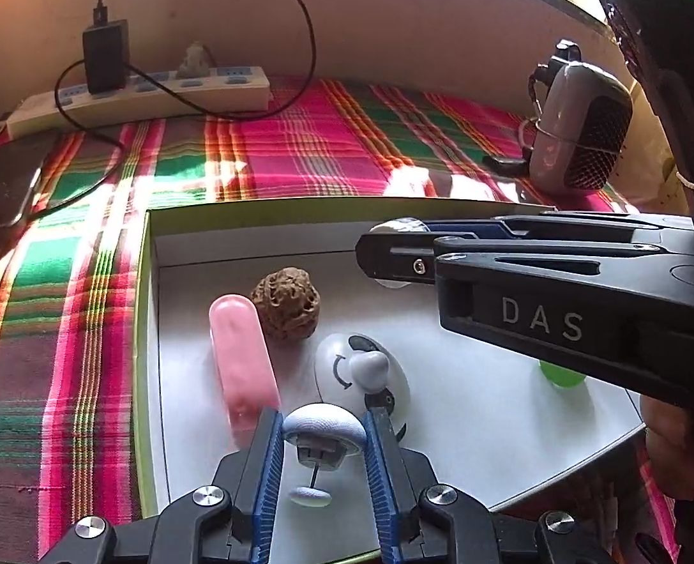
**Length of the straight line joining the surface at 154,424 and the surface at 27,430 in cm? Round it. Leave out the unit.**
6

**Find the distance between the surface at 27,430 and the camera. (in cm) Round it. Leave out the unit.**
11

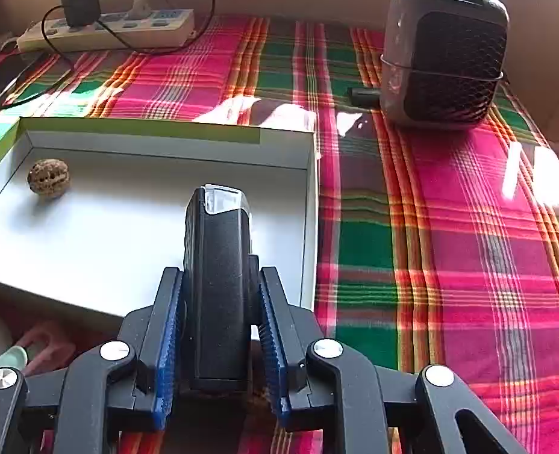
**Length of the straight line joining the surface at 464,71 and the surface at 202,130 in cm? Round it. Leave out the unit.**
22

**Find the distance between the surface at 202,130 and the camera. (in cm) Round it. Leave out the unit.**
25

